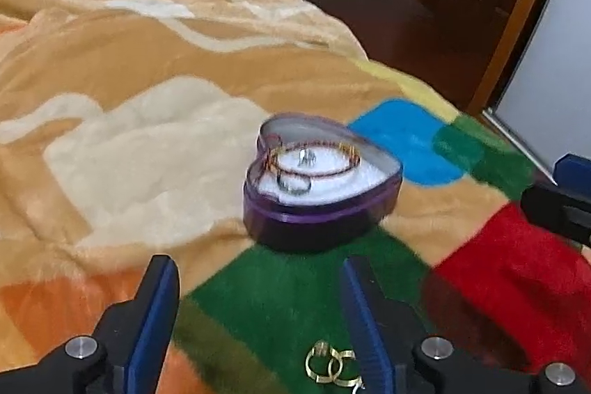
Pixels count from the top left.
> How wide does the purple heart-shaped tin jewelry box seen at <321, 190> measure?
0.097 m.
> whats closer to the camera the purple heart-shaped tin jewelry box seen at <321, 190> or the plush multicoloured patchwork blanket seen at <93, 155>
The purple heart-shaped tin jewelry box.
